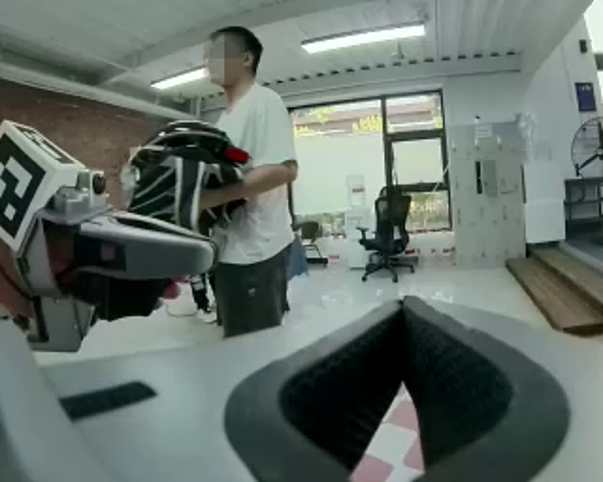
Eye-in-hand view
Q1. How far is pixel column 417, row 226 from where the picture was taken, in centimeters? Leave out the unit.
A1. 394

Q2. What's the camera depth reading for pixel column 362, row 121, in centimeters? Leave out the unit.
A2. 397

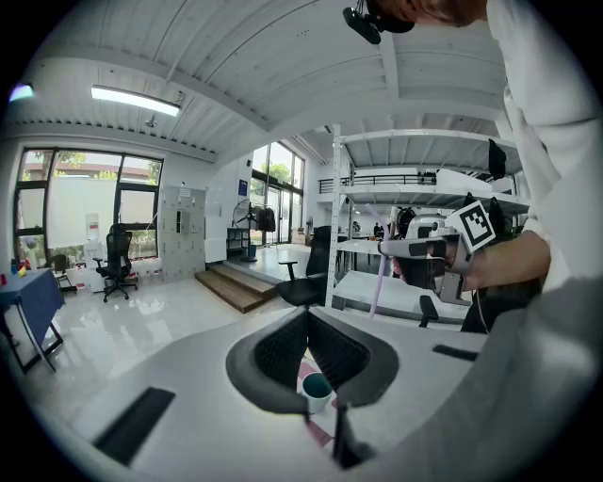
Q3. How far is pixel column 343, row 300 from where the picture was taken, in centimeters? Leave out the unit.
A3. 154

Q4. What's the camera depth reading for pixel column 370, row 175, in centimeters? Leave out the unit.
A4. 592

